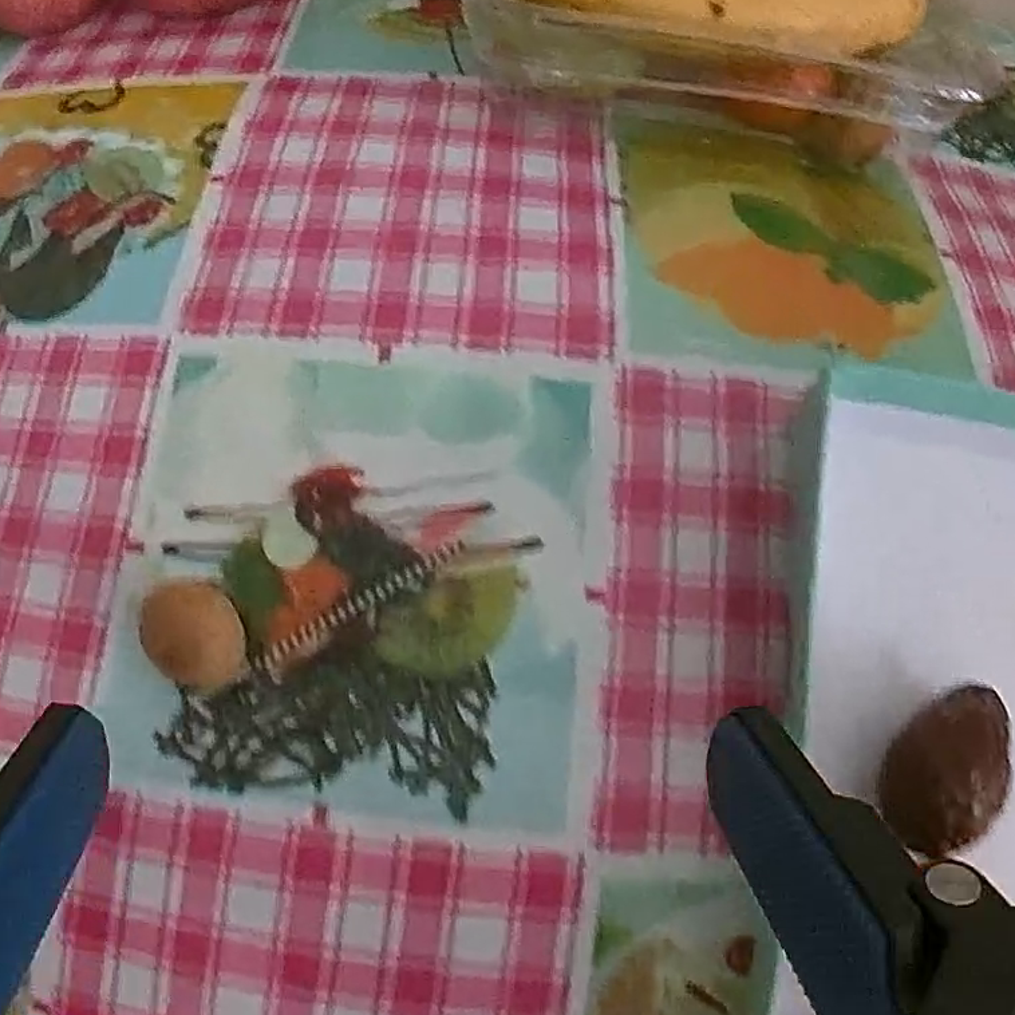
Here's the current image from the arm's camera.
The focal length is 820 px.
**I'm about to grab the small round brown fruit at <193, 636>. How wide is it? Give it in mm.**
~25 mm

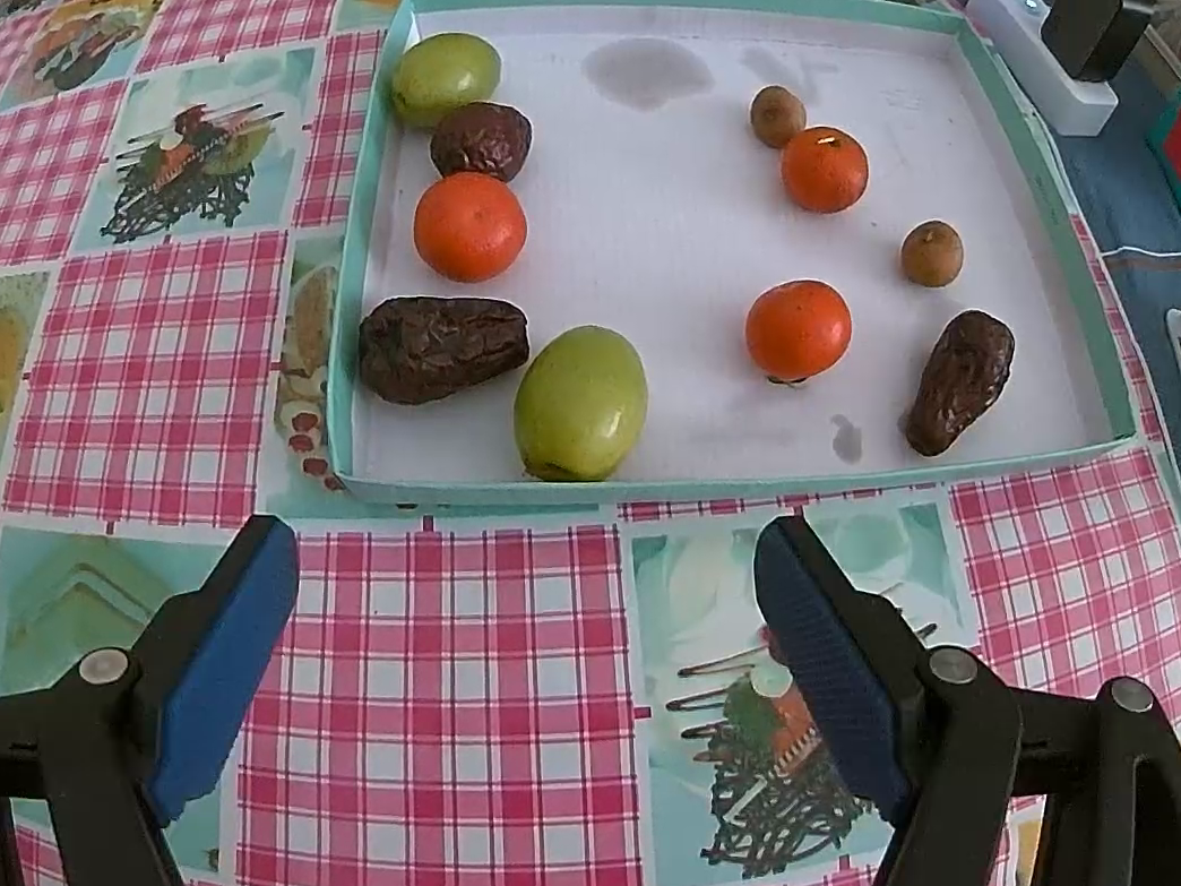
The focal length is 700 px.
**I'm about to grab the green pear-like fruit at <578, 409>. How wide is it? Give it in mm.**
~38 mm

